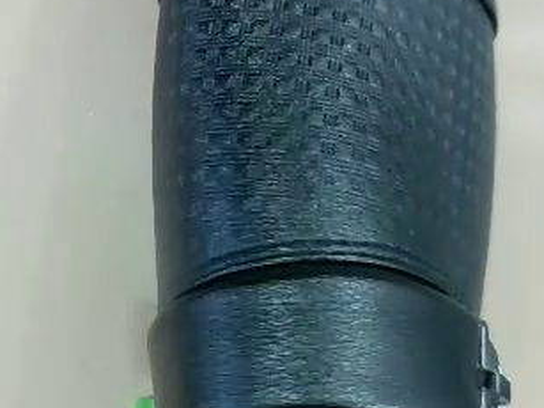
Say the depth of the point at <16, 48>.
17.3 cm.
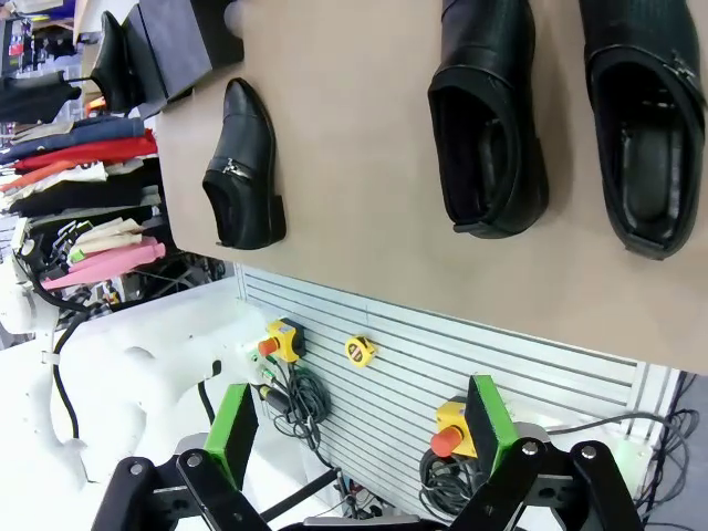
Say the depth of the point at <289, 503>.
66.3 cm.
